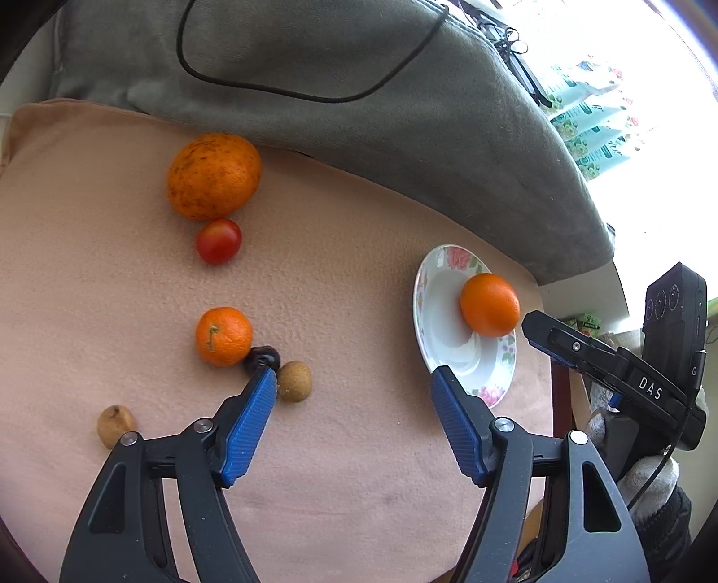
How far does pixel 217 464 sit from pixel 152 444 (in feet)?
0.094

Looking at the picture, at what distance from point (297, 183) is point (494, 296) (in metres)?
0.232

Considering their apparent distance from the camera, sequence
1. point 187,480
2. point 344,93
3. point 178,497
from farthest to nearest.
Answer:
point 344,93
point 178,497
point 187,480

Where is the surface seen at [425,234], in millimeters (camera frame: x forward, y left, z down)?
(317, -83, -79)

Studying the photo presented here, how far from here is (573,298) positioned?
609 mm

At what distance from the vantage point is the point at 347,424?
0.205 m

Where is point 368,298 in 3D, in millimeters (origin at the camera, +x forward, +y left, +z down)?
(249, -11, -2)

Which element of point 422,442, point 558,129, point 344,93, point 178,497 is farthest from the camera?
point 558,129

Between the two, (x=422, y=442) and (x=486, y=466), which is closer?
(x=486, y=466)

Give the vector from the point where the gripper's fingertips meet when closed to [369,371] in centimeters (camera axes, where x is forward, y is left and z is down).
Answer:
(10.0, -1.2, 2.6)

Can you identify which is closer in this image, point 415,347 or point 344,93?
point 344,93

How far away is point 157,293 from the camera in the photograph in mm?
158

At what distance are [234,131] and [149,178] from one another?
9.9 centimetres

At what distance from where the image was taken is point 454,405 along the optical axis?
3.42 inches

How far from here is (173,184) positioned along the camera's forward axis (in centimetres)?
14.0

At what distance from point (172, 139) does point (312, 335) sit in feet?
0.734

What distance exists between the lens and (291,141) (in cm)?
23.2

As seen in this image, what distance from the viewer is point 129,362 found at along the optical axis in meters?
0.135

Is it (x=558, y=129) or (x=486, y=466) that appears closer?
(x=486, y=466)

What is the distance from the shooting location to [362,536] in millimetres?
174

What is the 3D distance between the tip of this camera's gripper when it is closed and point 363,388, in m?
0.100

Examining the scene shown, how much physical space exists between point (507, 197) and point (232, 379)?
35.7cm

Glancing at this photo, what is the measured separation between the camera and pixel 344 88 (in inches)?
7.37

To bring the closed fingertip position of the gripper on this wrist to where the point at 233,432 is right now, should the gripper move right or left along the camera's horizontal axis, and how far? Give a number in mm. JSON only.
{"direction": "left", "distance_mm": 38}

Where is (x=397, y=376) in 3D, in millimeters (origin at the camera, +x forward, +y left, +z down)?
(246, -39, 70)

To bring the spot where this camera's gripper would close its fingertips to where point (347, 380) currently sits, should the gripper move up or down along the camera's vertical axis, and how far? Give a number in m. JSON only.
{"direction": "down", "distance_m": 0.030}

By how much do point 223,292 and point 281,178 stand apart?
12.2 centimetres
